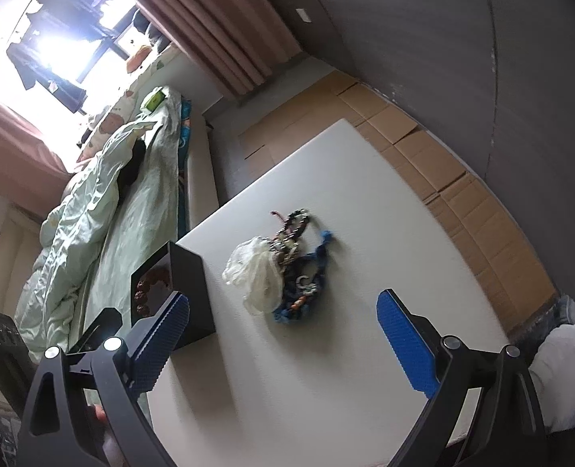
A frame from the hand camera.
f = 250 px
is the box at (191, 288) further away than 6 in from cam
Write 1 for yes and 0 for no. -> 1
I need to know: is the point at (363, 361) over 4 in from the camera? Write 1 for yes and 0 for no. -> 1
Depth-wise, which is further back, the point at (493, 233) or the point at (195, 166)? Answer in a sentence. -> That's the point at (195, 166).
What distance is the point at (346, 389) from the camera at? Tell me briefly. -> Estimated at 6.9 in.
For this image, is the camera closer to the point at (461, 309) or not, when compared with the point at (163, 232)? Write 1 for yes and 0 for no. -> 1
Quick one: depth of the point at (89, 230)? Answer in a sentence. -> The camera is 24.3 in from the point at (89, 230).
